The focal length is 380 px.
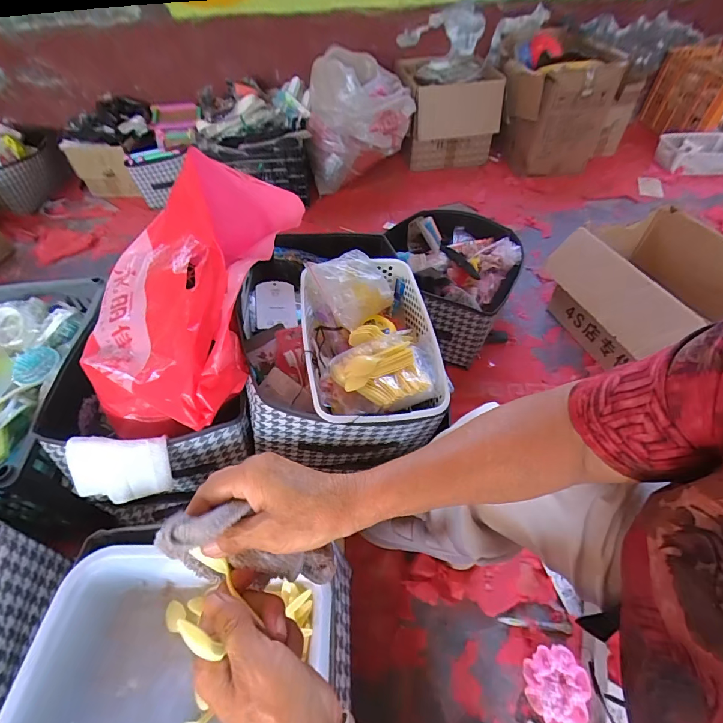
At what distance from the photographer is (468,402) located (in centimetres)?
90.8

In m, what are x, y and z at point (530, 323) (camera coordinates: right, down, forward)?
(0.482, -0.109, 1.084)

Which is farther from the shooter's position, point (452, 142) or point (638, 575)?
point (452, 142)

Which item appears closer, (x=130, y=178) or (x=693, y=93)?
(x=130, y=178)

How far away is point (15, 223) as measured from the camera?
142.4cm

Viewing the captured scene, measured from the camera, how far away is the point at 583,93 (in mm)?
1475

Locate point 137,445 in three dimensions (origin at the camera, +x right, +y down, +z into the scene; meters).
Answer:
(-0.295, 0.111, 0.501)

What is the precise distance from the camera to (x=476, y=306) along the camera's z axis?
37.54 inches

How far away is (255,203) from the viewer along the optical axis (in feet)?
1.794

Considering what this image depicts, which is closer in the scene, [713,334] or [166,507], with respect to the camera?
[713,334]

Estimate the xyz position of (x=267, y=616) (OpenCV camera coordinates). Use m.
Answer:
(-0.061, 0.166, 0.248)

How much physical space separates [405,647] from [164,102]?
1985 millimetres

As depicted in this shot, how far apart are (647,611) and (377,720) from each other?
51.2 centimetres

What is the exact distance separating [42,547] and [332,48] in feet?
4.916

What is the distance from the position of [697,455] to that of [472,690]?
23.04 inches

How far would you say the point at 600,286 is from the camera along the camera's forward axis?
843 millimetres

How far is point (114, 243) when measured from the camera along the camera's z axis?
1.303 m

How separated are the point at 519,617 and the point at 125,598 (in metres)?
0.602

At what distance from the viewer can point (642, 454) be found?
0.815ft

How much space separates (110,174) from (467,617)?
1.806m

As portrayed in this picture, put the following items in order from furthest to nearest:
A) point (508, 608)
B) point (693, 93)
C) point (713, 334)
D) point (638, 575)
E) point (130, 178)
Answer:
point (693, 93), point (130, 178), point (508, 608), point (638, 575), point (713, 334)

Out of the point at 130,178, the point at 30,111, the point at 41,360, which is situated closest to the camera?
the point at 41,360

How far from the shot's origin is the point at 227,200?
0.536 meters
